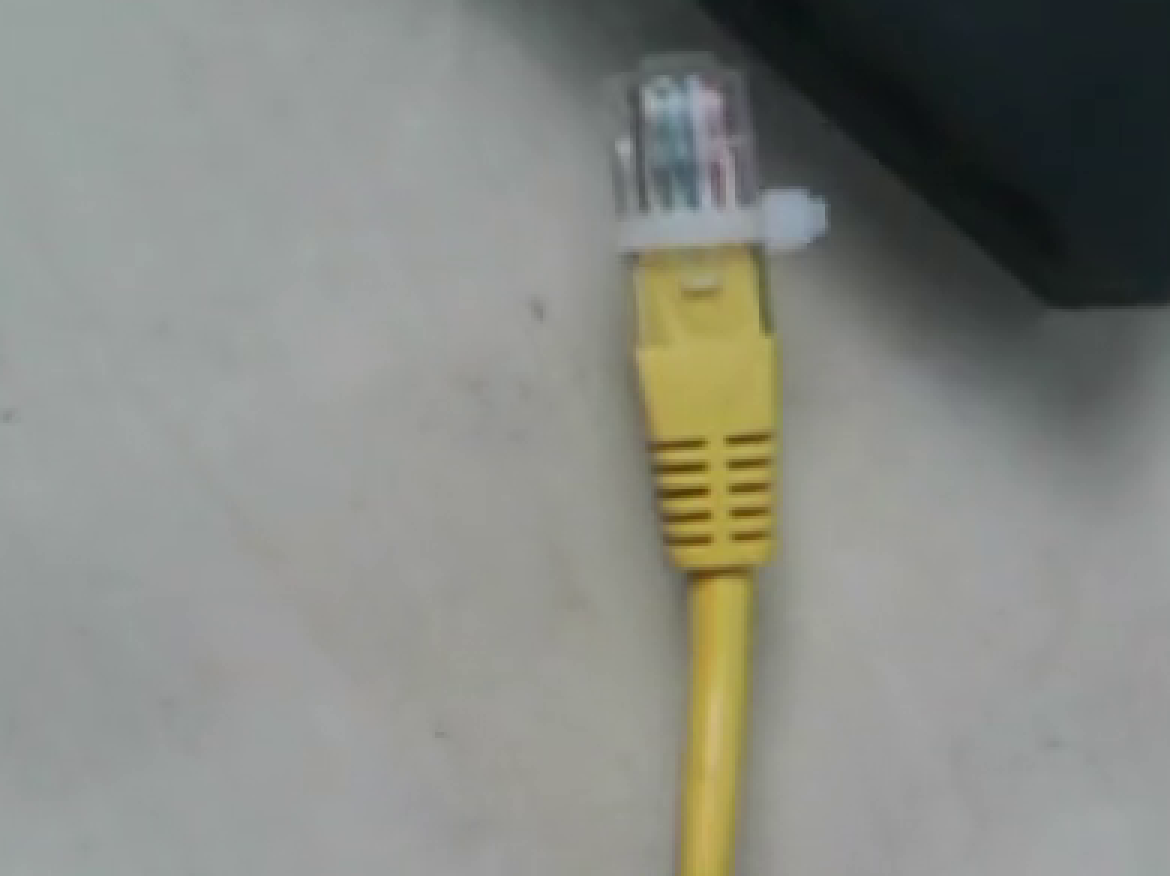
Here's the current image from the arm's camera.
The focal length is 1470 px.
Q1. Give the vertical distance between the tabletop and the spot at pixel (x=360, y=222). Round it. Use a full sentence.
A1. Measured up from the tabletop, the spot at pixel (x=360, y=222) is at 0 in.

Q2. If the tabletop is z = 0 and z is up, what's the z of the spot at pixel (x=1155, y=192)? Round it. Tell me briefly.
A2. The spot at pixel (x=1155, y=192) is 1 in above the tabletop.

